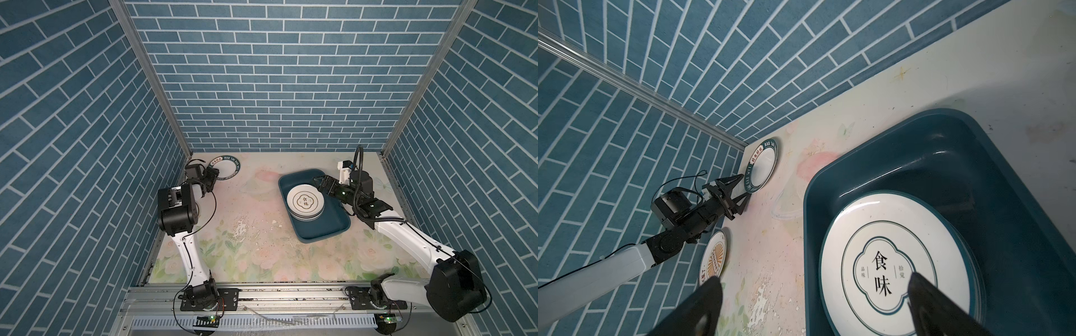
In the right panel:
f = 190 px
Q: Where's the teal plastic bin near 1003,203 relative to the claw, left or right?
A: Right
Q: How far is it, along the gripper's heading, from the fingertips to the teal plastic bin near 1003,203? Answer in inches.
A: 3.8 in
